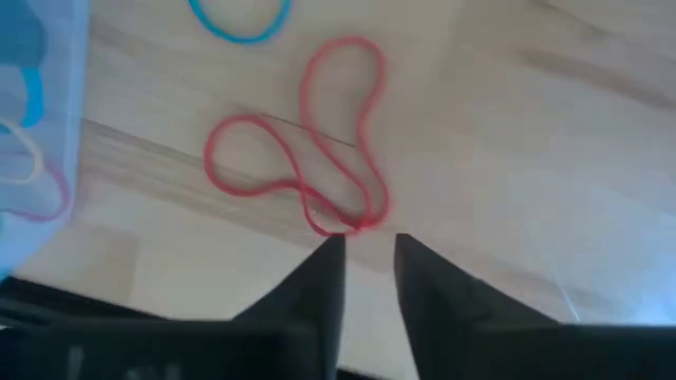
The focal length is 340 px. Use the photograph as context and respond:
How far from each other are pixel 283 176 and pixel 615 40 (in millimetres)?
125

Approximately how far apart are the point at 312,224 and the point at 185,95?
6.9 centimetres

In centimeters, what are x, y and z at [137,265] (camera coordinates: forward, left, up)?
(15.6, 9.1, -3.4)

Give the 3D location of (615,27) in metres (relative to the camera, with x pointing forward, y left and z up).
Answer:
(0.112, -0.091, 0.053)

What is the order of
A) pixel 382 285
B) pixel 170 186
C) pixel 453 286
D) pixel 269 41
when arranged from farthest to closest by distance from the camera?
1. pixel 382 285
2. pixel 170 186
3. pixel 269 41
4. pixel 453 286

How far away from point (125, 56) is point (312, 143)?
0.230 feet

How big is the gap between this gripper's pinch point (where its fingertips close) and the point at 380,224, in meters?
0.04

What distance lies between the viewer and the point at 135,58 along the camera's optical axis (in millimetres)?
117

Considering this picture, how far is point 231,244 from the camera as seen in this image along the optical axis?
0.15m

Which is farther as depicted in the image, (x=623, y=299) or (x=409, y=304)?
(x=623, y=299)

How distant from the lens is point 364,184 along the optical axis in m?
0.14

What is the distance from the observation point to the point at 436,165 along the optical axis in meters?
0.13

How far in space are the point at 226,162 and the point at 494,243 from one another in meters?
0.12

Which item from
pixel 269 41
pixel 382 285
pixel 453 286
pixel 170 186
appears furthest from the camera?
pixel 382 285

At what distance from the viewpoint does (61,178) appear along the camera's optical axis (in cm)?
13.3

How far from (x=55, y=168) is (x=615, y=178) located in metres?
0.22

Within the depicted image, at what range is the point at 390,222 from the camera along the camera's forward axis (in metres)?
0.14

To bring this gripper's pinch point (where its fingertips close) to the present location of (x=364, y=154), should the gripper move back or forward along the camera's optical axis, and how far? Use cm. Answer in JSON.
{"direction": "forward", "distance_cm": 2.3}

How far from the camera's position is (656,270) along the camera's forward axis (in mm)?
156

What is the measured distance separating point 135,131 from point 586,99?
166 millimetres

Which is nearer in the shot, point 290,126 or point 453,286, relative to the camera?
point 453,286

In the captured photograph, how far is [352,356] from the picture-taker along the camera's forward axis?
0.603 feet

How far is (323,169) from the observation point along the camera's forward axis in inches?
5.30

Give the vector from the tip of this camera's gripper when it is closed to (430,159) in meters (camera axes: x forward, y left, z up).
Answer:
(0.024, -0.025, 0.030)

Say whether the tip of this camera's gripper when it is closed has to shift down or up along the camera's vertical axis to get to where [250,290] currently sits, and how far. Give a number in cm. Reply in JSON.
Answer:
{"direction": "down", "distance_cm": 2.9}

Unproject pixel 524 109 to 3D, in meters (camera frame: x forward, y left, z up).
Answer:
(0.124, -0.068, 0.029)

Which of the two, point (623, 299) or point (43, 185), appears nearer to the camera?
point (43, 185)
